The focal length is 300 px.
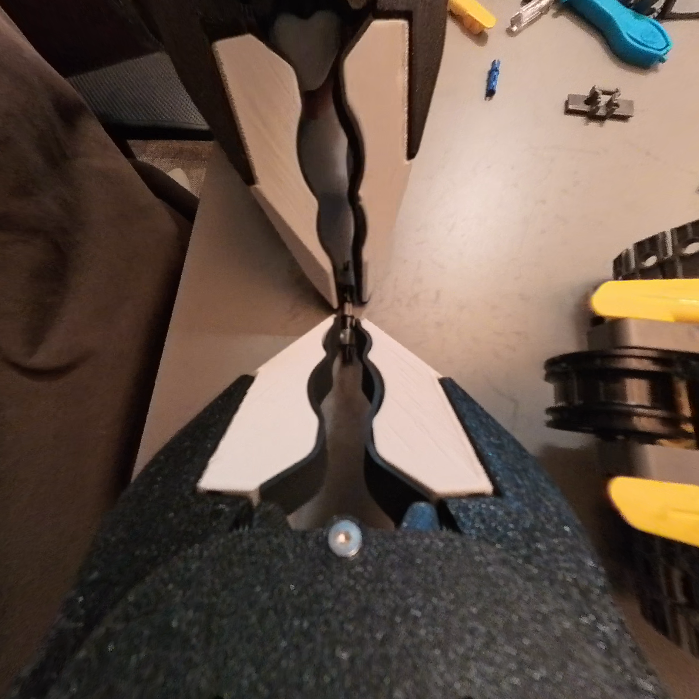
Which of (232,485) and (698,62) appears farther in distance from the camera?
(698,62)

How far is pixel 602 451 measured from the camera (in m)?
0.08

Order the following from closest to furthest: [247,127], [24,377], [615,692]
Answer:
[615,692], [247,127], [24,377]

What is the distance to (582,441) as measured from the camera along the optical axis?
0.14 meters

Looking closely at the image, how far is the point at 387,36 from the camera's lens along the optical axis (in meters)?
0.10

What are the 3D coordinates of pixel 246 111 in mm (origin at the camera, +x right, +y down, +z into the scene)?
(-36, -83, 103)

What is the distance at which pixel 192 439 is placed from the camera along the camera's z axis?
0.07 metres

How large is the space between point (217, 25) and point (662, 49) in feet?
0.86

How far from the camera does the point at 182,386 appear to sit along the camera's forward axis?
0.501 ft

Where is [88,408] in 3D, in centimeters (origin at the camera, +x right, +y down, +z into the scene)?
(-12.7, 2.8, 14.5)

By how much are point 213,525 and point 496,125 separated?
0.800 ft

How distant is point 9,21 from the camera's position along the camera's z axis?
0.16 meters

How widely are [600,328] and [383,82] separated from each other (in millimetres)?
110

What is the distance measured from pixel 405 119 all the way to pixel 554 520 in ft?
0.44

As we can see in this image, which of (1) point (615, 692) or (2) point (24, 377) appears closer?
(1) point (615, 692)

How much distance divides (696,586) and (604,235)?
158 mm

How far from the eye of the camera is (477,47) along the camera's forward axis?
0.20m

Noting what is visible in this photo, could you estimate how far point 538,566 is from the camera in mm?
52

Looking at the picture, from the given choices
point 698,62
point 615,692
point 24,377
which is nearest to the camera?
point 615,692

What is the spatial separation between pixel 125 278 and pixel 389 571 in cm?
18.7

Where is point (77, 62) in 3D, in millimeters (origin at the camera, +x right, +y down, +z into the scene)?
(-206, -217, 226)

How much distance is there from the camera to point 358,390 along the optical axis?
0.490 feet
